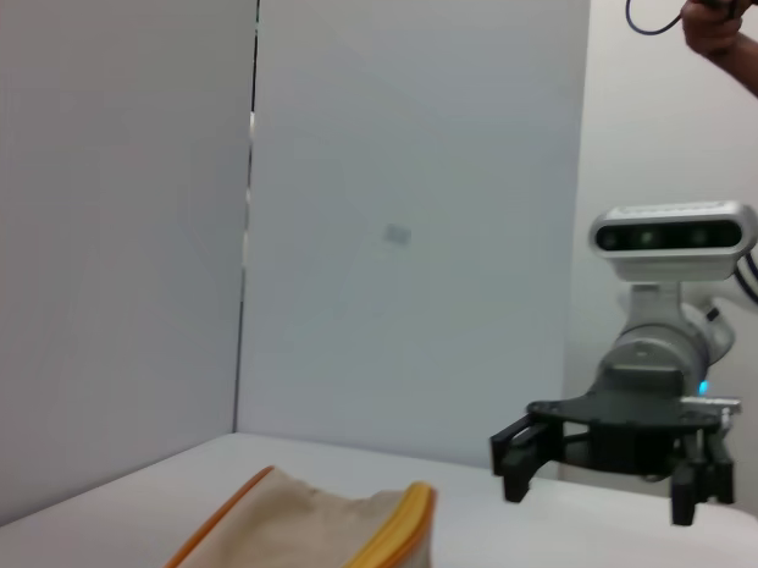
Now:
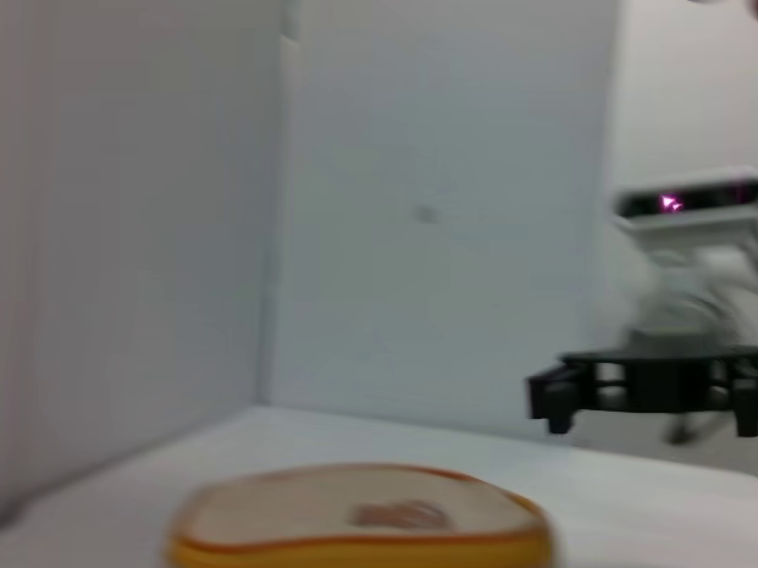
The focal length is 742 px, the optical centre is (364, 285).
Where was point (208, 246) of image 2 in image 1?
[179, 266]
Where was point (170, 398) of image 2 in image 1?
[137, 425]
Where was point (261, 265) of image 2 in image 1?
[236, 286]
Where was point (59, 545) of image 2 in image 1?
out of view
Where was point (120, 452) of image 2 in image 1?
[82, 482]
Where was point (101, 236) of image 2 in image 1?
[66, 255]
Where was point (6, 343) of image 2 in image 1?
out of view
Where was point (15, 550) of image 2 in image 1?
out of view
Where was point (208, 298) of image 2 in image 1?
[179, 320]
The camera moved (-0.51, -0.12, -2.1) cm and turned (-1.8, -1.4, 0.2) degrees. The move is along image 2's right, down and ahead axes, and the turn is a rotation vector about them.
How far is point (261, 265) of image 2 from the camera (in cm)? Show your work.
Same point in image 1: (236, 286)
Lens distortion: small
With the camera's turn undone = (236, 286) rotated by (1.8, 1.4, -0.2) degrees = (255, 263)
Shift in x = 255 - 261 = -6 px, too small to triangulate
Depth ≈ 94.8 cm
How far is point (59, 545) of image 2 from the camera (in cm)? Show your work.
Same point in image 1: out of view, so can't triangulate
Depth ≈ 54.1 cm
